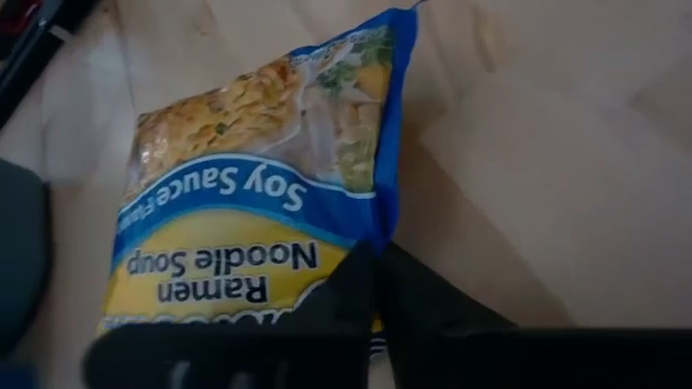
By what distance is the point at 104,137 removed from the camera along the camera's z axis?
11.02 inches

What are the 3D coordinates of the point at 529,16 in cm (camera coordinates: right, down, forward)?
(6.5, -6.6, 12.5)

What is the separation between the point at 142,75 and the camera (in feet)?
0.922

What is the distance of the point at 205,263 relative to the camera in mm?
115

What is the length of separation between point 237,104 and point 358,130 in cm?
5.3

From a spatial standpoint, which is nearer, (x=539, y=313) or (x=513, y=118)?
(x=539, y=313)

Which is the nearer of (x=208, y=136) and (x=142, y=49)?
(x=208, y=136)

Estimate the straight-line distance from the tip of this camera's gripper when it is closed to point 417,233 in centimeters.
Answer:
1.9

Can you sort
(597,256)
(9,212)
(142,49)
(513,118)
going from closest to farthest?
(597,256)
(513,118)
(9,212)
(142,49)

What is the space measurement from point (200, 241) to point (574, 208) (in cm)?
11.7

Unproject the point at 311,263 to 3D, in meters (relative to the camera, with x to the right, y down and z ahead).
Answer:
(-0.011, 0.020, 0.107)

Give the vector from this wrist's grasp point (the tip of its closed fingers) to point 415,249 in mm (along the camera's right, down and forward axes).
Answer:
(13, -2, 10)

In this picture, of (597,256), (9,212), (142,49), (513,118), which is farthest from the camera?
(142,49)

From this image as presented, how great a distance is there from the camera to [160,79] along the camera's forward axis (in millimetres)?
261

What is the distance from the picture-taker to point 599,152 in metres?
0.101

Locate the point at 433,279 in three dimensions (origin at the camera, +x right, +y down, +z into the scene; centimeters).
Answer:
(1.9, 1.8, 7.7)

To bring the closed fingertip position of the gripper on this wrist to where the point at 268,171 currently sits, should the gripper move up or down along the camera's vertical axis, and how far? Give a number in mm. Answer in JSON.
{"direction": "up", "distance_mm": 28}

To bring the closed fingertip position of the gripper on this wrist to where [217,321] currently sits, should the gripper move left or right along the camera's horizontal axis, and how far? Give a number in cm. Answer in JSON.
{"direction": "left", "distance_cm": 5.1}

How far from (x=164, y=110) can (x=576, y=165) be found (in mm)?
155

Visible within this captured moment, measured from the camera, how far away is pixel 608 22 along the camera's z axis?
0.364 ft

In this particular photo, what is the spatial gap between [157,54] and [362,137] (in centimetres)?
25.0

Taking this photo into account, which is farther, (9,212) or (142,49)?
(142,49)

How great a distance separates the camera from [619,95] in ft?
0.338

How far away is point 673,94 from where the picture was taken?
9.6 centimetres

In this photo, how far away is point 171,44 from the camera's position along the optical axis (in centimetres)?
27.1

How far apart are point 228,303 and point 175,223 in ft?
0.119

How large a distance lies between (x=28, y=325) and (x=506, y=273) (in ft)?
1.032
